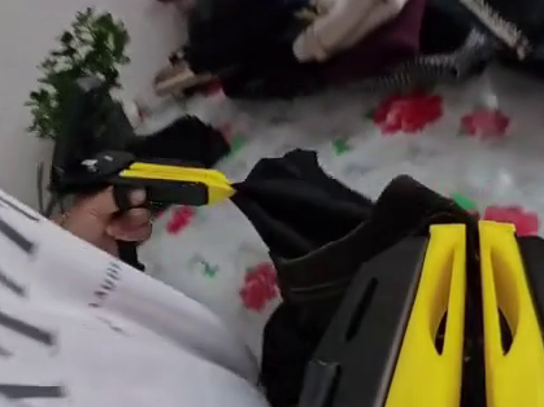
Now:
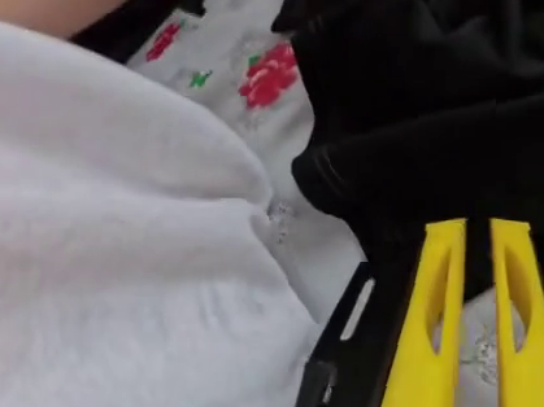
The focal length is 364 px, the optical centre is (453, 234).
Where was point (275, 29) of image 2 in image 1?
[264, 250]
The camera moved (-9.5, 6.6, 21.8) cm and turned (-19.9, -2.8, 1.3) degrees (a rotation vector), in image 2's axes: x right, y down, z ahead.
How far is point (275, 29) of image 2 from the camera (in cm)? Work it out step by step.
Same point in image 1: (264, 250)
Lens distortion: too large to triangulate
Depth ≈ 34.4 cm
